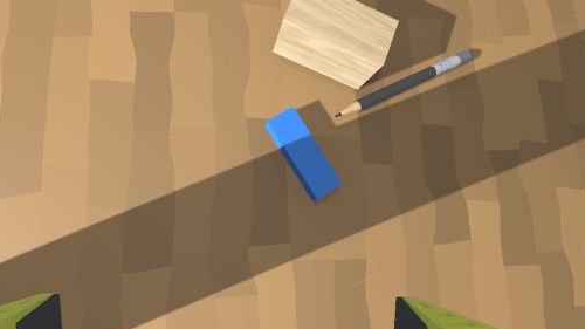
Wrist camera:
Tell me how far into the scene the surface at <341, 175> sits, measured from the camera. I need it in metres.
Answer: Roughly 0.236 m
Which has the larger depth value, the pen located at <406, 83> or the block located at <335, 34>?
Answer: The pen
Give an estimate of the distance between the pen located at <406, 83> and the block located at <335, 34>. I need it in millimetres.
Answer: Roughly 77 mm
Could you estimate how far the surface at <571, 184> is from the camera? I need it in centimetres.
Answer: Roughly 28.2 cm
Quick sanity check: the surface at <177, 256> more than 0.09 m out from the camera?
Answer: Yes
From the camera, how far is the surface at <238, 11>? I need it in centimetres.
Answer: Roughly 24.0 cm
